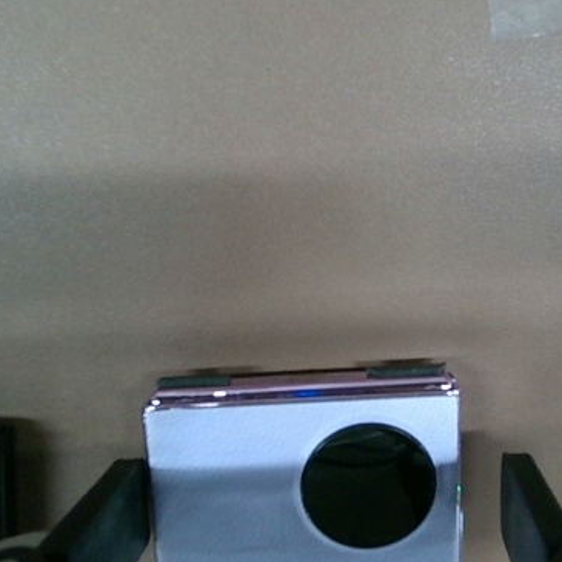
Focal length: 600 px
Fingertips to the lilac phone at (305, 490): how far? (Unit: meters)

I estimate 0.022 m.

